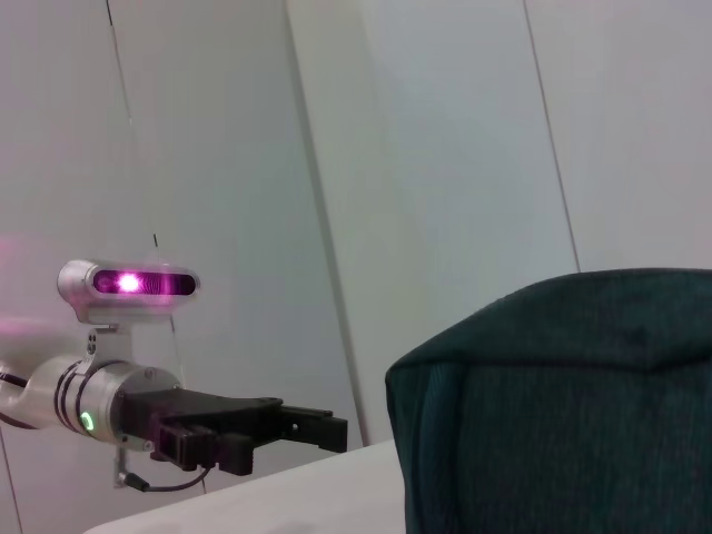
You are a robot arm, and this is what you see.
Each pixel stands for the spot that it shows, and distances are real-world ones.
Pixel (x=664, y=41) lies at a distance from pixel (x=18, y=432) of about 1.33 m.
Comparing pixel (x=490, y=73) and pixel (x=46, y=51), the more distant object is pixel (x=46, y=51).
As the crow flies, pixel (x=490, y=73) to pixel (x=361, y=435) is 0.95 m.
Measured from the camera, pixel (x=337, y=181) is 1.34 m away.
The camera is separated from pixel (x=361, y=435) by 1.53 m.
